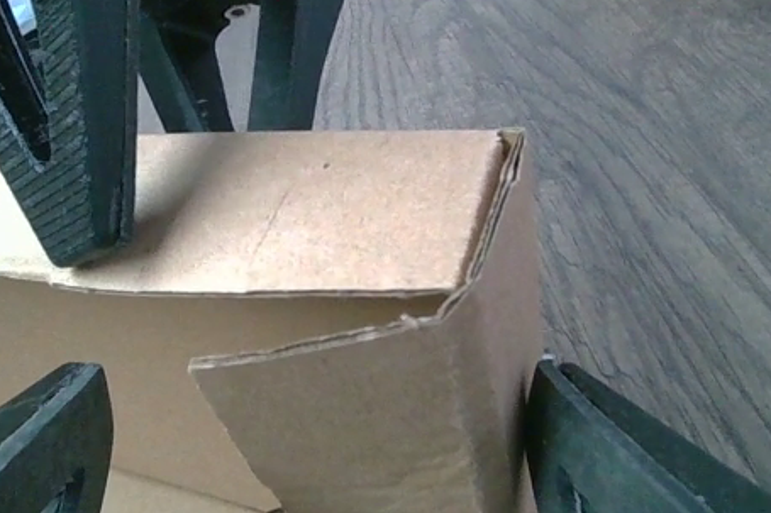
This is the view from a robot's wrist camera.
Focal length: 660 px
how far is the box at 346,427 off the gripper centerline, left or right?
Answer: 4 mm right
